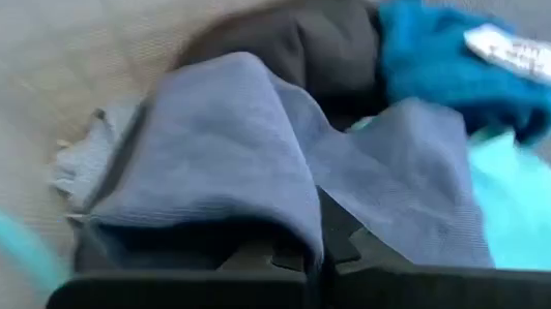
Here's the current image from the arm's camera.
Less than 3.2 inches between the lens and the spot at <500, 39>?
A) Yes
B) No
B
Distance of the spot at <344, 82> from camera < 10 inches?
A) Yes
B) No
A
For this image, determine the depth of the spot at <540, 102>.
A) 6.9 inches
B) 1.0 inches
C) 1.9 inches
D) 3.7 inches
A
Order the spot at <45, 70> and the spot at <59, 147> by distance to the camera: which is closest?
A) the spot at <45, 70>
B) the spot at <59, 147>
A
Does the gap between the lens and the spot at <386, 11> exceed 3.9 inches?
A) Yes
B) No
A
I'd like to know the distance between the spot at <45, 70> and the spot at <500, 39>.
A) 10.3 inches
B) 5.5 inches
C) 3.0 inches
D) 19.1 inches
A
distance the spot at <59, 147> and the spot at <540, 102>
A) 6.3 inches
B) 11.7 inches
B
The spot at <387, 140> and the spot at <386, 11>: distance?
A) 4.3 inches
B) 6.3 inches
A
